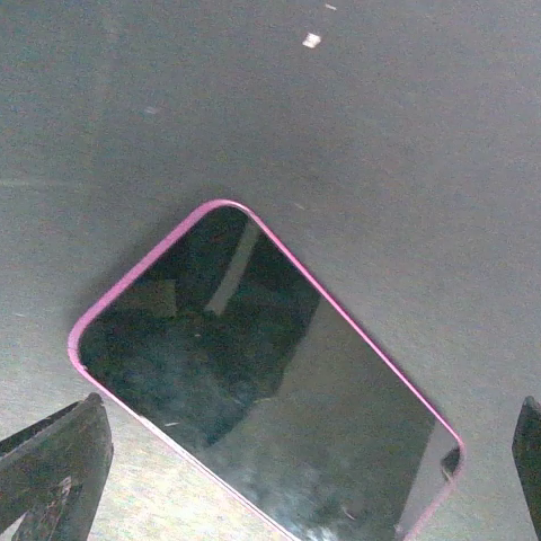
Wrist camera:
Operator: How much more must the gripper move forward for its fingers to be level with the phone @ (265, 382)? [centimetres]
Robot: 4.8 centimetres forward.
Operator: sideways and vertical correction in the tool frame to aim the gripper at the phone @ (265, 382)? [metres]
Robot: You'd move 0.016 metres left and 0.027 metres down.
